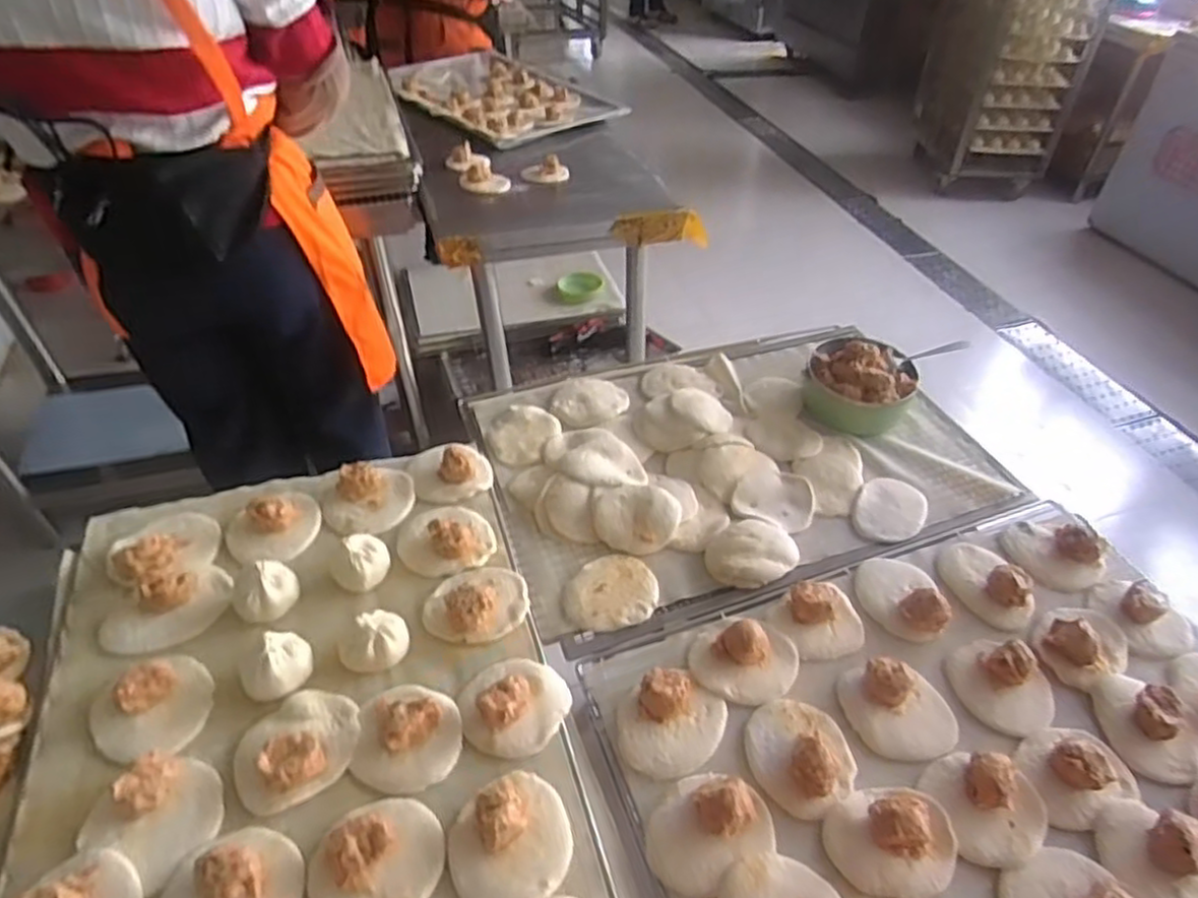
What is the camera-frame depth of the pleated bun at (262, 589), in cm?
65.7
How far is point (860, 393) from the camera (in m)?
0.901
